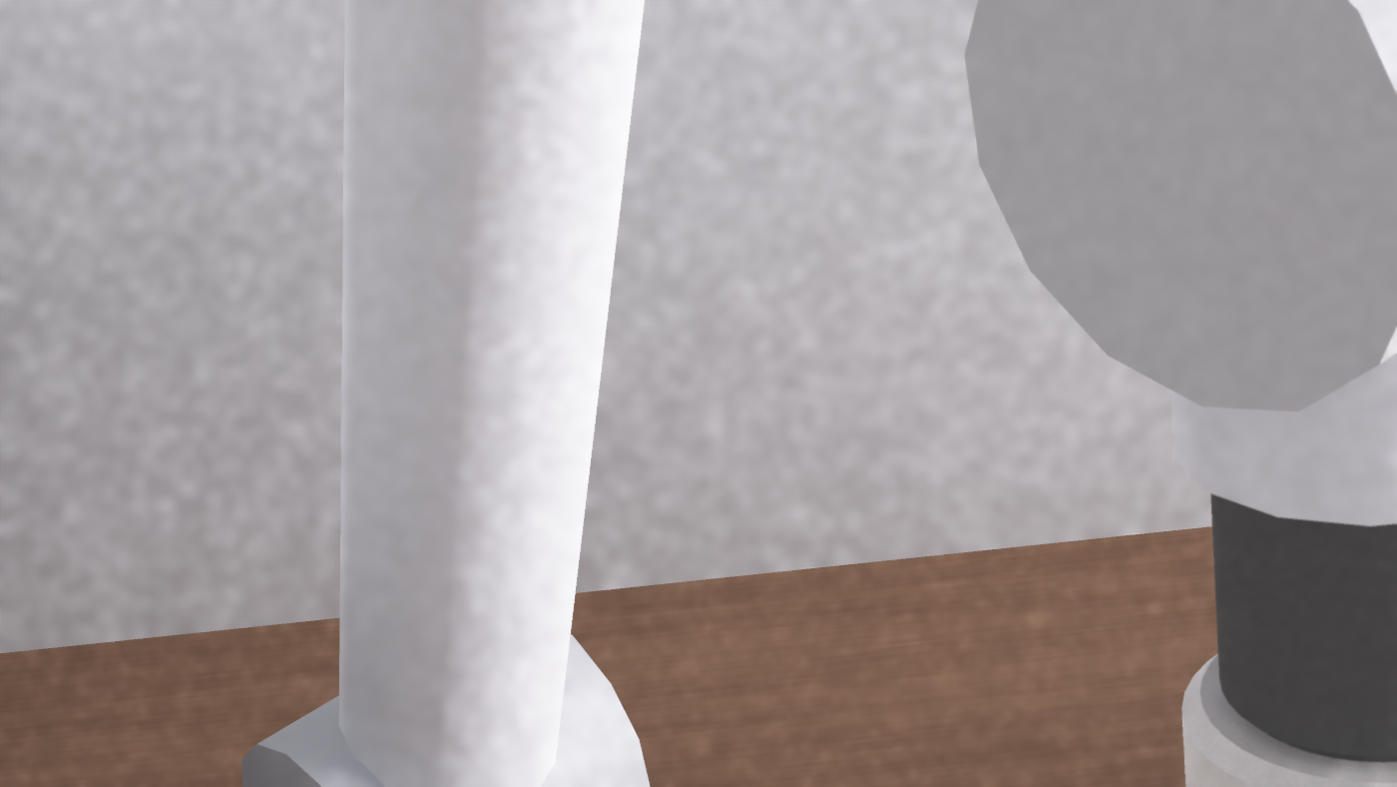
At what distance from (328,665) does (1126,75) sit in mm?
767

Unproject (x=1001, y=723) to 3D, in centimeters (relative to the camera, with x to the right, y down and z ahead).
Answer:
(13.1, 14.2, 104.2)

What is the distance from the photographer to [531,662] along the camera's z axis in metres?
0.68

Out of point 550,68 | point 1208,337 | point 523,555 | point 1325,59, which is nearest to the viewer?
point 1325,59

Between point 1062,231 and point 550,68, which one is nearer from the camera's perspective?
point 1062,231

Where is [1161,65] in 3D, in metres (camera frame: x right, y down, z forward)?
(0.069, -0.049, 0.363)

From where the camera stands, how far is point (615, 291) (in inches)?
40.06

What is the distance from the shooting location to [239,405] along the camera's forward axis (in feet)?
3.37

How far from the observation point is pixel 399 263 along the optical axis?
563 millimetres

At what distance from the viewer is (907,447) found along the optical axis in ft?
3.58

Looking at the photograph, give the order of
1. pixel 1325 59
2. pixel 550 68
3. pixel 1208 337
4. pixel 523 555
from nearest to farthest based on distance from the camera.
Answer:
pixel 1325 59, pixel 1208 337, pixel 550 68, pixel 523 555

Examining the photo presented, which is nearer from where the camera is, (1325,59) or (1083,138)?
(1325,59)

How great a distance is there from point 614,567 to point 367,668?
432mm

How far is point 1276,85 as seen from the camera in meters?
0.35

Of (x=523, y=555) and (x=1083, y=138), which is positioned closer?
(x=1083, y=138)

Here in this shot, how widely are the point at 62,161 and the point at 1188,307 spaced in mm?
658

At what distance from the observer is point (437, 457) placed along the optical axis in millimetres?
605

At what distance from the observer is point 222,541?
107.0 centimetres

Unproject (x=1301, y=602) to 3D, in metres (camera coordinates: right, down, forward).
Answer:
(0.102, 0.035, 0.408)

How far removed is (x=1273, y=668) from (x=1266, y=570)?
1.9cm

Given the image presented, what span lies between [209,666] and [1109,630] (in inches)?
15.92

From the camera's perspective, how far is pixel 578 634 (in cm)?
109.3

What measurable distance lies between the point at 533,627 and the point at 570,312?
12.0 cm
